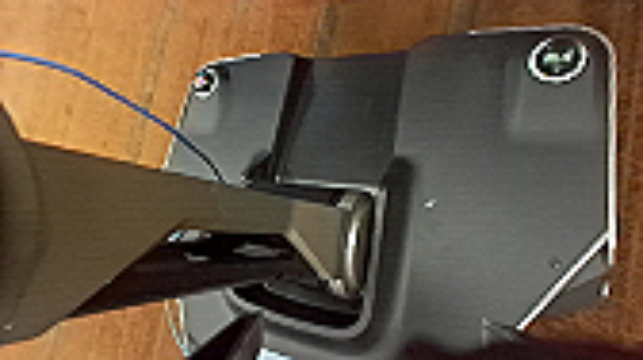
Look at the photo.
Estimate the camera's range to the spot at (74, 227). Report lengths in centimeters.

About 14.7 cm.

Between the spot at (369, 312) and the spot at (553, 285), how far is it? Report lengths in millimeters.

About 187 mm.

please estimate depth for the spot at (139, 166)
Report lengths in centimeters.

About 18.7 cm.

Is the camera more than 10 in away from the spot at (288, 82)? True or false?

True.

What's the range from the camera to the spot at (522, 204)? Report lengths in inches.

About 14.8 in.

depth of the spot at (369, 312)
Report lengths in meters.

About 0.388 m.

